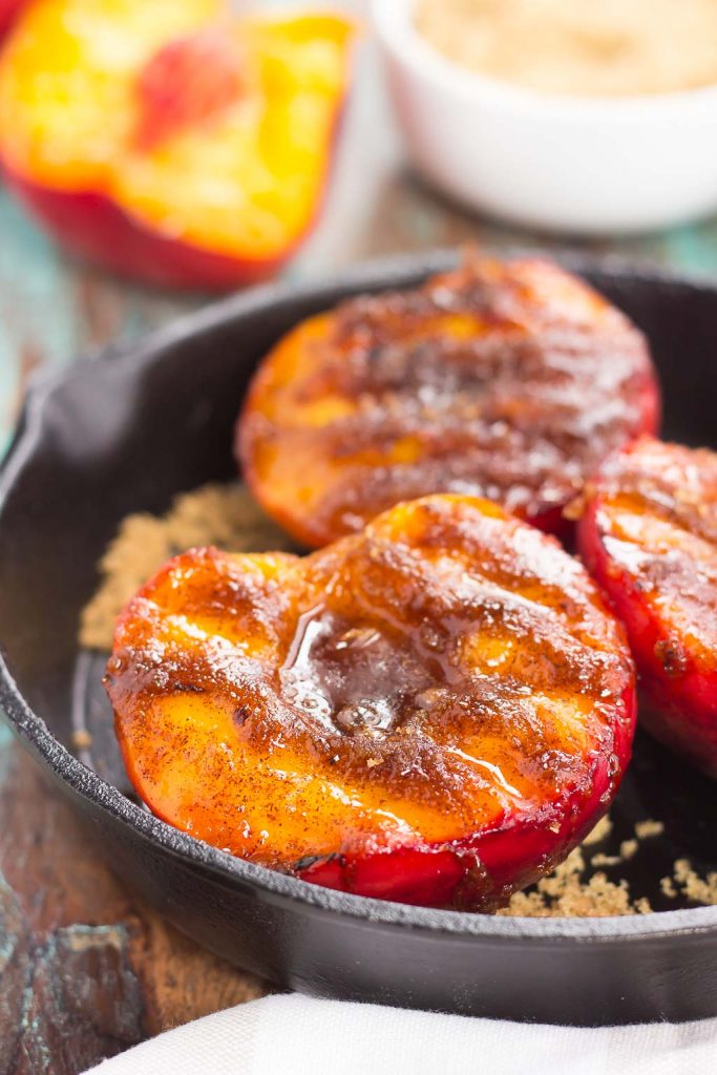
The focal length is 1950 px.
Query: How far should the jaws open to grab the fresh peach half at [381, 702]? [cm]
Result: About 7.2cm.
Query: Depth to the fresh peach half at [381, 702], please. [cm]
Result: Looks like 26.9cm.
